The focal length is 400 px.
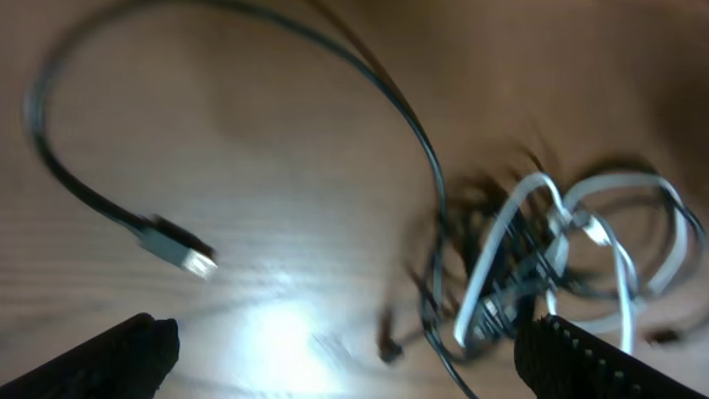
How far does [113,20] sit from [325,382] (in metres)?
0.24

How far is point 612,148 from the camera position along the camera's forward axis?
0.874 feet

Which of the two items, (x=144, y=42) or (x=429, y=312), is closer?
(x=144, y=42)

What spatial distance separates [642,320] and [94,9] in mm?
412

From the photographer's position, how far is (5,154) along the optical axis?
0.630 feet

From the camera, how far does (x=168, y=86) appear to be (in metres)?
0.20

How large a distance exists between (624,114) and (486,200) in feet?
0.36

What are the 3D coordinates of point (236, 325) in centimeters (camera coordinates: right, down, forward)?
(-7.1, 7.6, 23.7)

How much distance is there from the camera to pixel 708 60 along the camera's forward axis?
10.55 inches

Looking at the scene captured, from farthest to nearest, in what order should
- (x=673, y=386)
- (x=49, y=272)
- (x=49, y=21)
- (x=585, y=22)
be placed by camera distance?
1. (x=585, y=22)
2. (x=49, y=272)
3. (x=49, y=21)
4. (x=673, y=386)

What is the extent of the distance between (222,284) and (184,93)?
4.28 inches

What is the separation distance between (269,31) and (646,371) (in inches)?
8.05

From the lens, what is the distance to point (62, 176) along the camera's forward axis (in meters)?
0.20

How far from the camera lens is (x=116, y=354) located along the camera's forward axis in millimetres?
78

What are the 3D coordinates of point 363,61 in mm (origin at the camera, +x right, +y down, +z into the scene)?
(5, -76, 220)

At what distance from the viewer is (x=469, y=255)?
0.26 m

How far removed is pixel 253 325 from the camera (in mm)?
239

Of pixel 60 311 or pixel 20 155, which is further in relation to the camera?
pixel 60 311

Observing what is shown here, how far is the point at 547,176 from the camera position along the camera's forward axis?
260 millimetres

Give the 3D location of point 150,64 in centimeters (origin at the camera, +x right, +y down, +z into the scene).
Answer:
(-10.3, -6.8, 19.7)

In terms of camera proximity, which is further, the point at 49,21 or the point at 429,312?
the point at 429,312

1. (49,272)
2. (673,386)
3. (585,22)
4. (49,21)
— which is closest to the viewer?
(673,386)

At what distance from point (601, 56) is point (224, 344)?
0.29 metres
